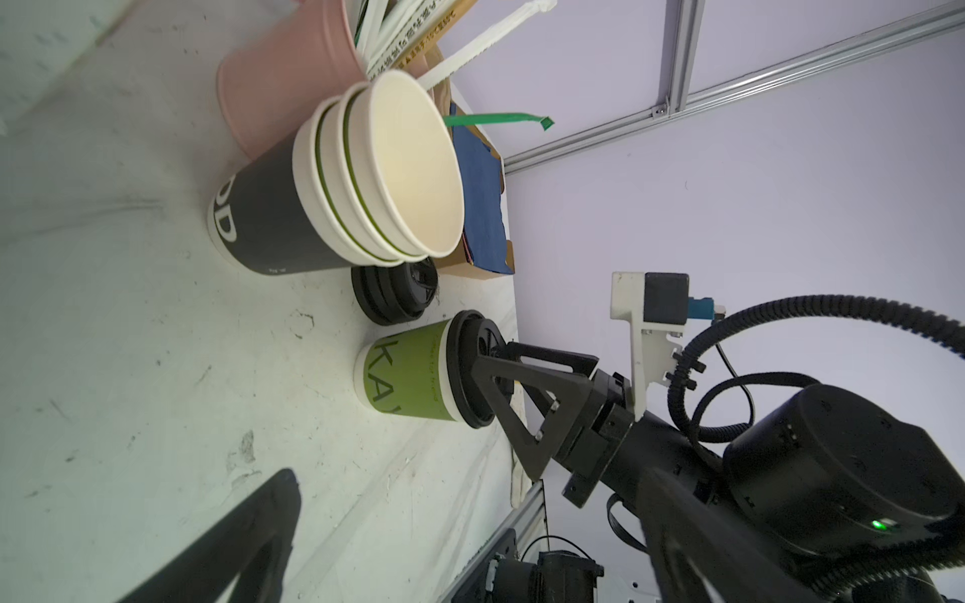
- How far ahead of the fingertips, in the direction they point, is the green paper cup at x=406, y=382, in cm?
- Only counting the approach direction, the green paper cup at x=406, y=382 is forward of the fingertip plane by 15.1 centimeters.
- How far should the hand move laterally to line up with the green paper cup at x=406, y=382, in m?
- Compared with the fingertips, the green paper cup at x=406, y=382 sits off to the side by 0.054 meters left.
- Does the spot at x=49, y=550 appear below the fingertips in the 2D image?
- Yes.
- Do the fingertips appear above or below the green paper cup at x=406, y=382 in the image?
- The fingertips appear below the green paper cup at x=406, y=382 in the image.
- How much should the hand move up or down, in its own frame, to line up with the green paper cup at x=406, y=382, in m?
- The TCP, moving up or down in the gripper frame to center on the green paper cup at x=406, y=382, needs to go 0.091 meters down.
